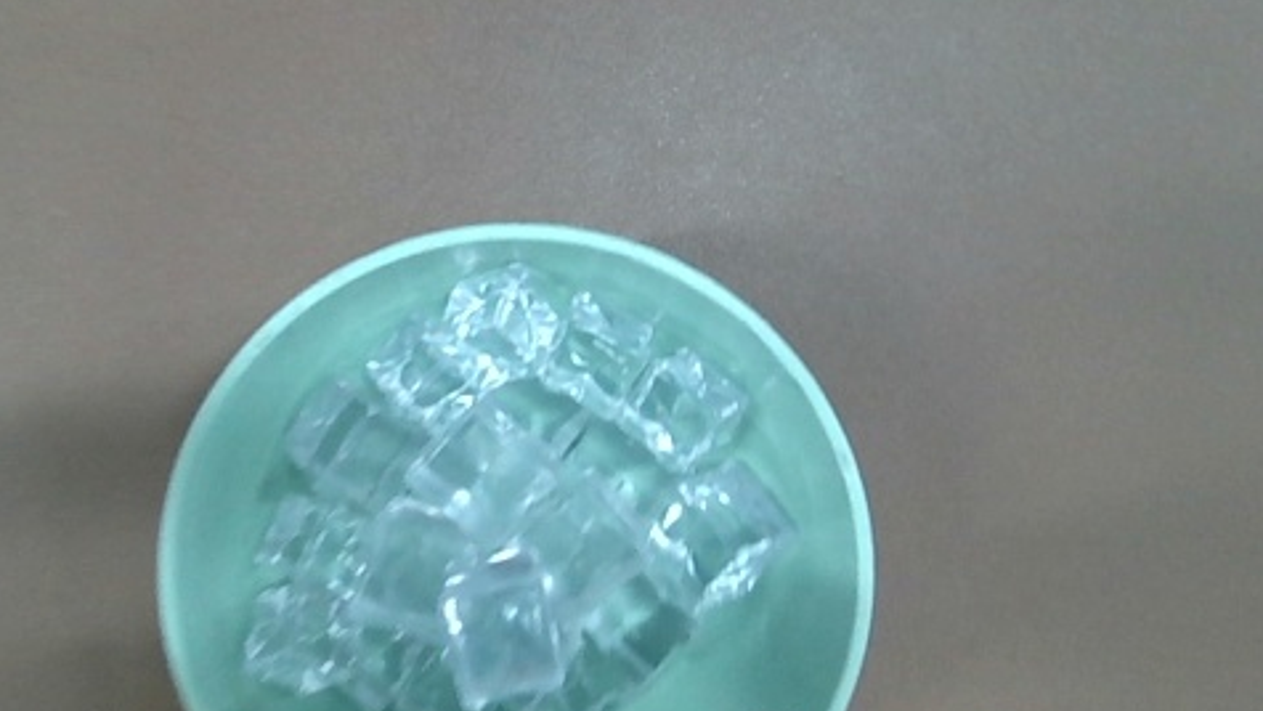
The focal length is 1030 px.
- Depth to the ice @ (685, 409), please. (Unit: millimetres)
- approximately 212 mm
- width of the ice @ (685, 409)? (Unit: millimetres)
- approximately 22 mm
